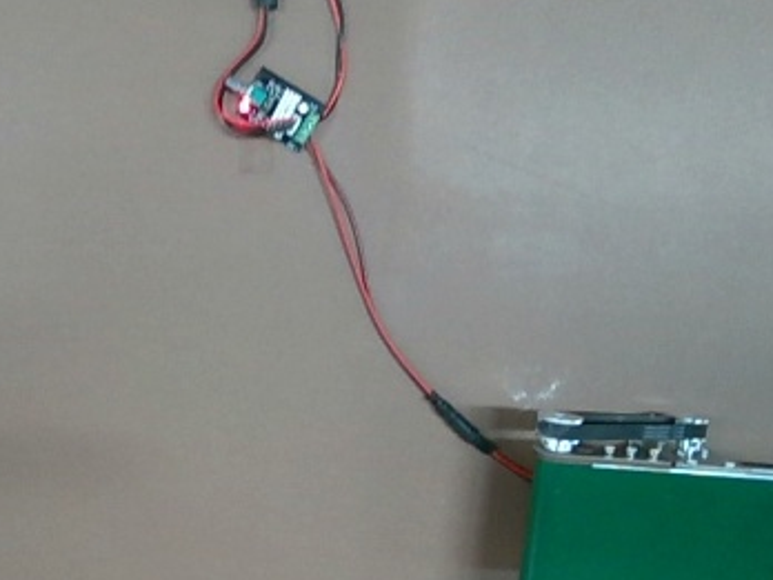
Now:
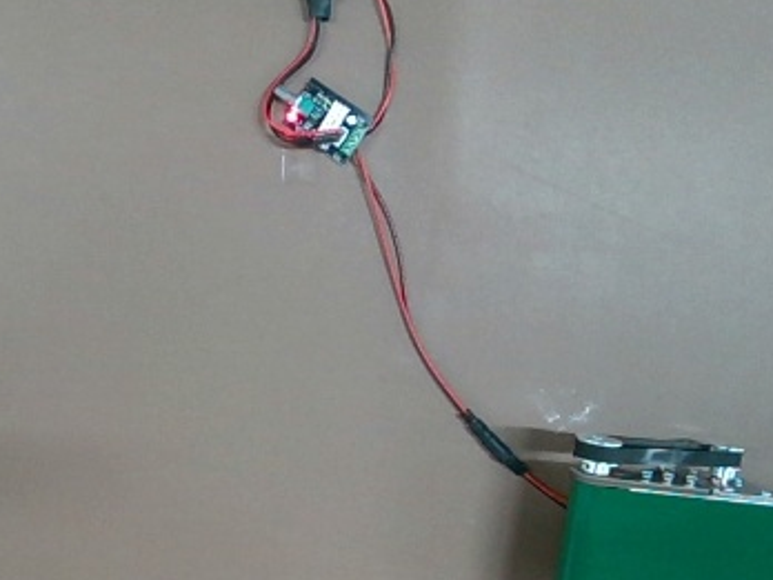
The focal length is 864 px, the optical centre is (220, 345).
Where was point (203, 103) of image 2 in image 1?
[155, 97]
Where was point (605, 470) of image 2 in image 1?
[567, 447]
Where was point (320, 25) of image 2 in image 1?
[269, 14]
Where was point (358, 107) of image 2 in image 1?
[310, 95]
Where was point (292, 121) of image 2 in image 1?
[244, 111]
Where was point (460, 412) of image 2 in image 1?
[426, 394]
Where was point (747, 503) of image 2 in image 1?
[710, 475]
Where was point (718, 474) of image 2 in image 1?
[684, 446]
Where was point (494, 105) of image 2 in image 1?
[447, 86]
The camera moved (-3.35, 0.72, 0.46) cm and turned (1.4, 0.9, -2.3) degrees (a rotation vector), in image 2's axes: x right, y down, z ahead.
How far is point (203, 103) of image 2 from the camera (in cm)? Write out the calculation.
Match in image 1: (155, 97)
Lens distortion: small
Without the rotation = (155, 97) rotated by (-1.4, -0.9, 2.3) degrees = (151, 117)
Parallax in x = 151 - 203 = -52 px
Pixels from centre = 151 - 220 = -69 px
Depth = (focal length · move right - pixels from centre · move ahead) / parallax = (864 · (-3.35) - (-69) · 0.46) / (-52) = (-2894.4 - (-31.74)) / (-52) = -2862.66 / (-52) = 55.1 cm
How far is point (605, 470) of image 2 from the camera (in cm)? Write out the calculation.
Match in image 1: (567, 447)
Lens distortion: small
Without the rotation = (567, 447) rotated by (-1.4, -0.9, 2.3) degrees = (548, 481)
Parallax in x = 548 - 605 = -57 px
Pixels from centre = 548 - 220 = 328 px
Depth = (focal length · move right - pixels from centre · move ahead) / parallax = (864 · (-3.35) - 328 · 0.46) / (-57) = (-2894.4 - 150.88) / (-57) = -3045.28 / (-57) = 53.4 cm
